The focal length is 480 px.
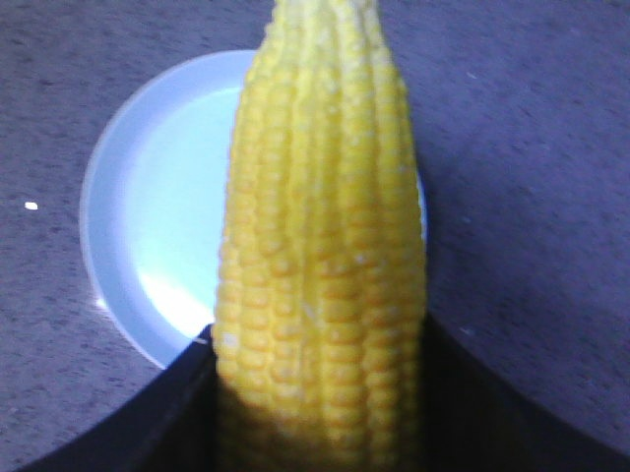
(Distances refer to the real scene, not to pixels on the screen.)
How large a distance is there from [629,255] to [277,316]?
0.845 feet

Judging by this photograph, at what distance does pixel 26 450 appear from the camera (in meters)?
0.272

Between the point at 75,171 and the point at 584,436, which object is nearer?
the point at 584,436

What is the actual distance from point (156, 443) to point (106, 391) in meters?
0.236

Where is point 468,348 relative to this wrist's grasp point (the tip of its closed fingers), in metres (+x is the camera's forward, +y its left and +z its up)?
(0.149, -0.082, -0.036)

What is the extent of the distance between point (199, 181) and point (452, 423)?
23.8 cm

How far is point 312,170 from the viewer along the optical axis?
8.9cm

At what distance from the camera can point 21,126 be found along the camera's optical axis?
0.301 meters

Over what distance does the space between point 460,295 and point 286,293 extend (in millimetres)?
207

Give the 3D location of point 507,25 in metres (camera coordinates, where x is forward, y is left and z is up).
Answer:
(0.292, -0.117, 0.119)

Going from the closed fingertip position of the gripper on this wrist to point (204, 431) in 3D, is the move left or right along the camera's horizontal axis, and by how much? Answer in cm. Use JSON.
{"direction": "left", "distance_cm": 1.9}

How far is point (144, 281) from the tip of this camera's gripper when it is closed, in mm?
187

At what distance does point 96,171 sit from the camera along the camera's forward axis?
273 mm

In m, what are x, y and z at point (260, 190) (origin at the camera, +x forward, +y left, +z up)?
(0.090, 0.010, 0.006)

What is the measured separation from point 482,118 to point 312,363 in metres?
0.241

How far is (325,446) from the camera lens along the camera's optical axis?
8.1cm

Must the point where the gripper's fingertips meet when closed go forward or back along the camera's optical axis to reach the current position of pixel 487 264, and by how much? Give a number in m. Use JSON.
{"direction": "forward", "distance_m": 0.156}

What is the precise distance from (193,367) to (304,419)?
2.2cm

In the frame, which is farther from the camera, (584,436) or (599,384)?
(599,384)

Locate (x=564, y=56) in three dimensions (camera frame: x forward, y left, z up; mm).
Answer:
(287, -148, 99)

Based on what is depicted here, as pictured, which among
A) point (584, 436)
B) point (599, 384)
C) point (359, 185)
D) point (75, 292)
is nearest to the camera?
point (584, 436)

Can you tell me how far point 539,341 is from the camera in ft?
0.868

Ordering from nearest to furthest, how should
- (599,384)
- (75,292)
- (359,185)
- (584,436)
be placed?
(584,436) < (359,185) < (599,384) < (75,292)

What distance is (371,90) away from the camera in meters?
0.093

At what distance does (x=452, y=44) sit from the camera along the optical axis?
0.292m

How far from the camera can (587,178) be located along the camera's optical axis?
27.6 centimetres

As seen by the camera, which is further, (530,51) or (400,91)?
(530,51)
